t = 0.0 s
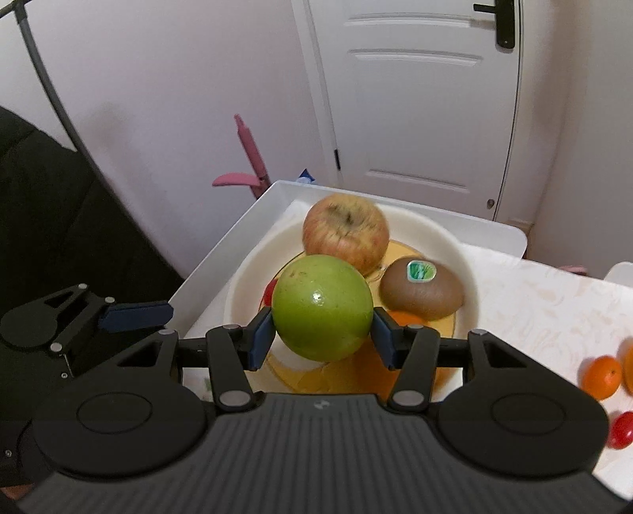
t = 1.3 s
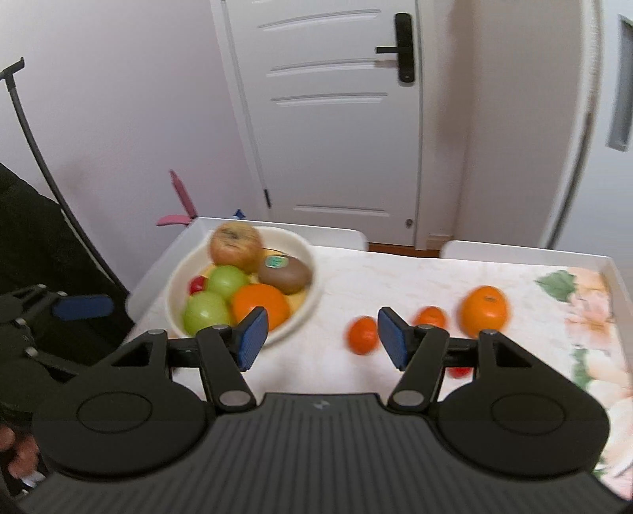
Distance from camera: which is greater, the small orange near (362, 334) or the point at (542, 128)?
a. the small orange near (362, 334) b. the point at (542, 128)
b
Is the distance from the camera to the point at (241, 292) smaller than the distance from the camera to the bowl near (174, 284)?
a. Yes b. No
a
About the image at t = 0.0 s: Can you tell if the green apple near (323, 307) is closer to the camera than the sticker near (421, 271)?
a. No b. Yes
b
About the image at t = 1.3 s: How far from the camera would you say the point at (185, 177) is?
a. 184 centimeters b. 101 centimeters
b
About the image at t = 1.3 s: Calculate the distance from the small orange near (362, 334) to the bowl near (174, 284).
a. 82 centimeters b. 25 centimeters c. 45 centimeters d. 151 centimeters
b
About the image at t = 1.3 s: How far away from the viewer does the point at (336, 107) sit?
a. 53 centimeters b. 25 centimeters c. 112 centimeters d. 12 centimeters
c
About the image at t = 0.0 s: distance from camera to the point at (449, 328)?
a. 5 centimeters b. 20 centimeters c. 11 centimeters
b
